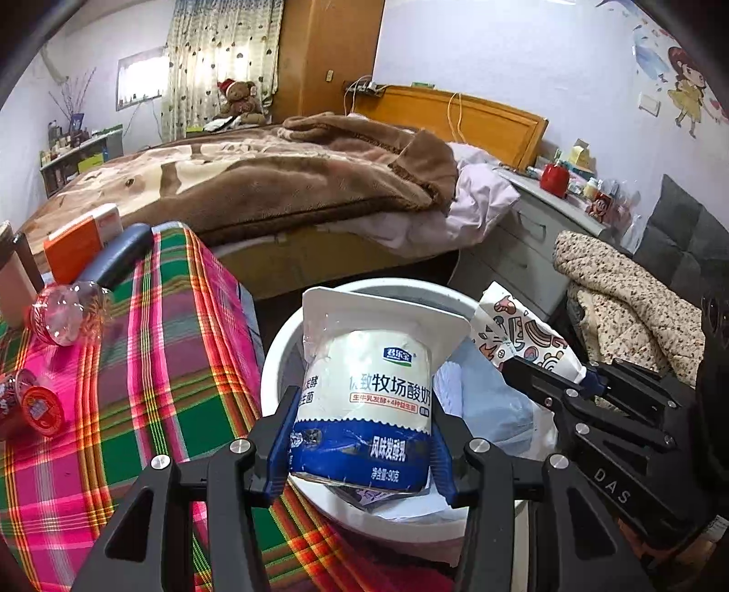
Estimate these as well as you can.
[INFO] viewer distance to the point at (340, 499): 5 inches
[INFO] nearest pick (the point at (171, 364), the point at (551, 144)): the point at (171, 364)
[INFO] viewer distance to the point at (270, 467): 3 inches
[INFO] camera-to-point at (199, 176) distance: 25 inches
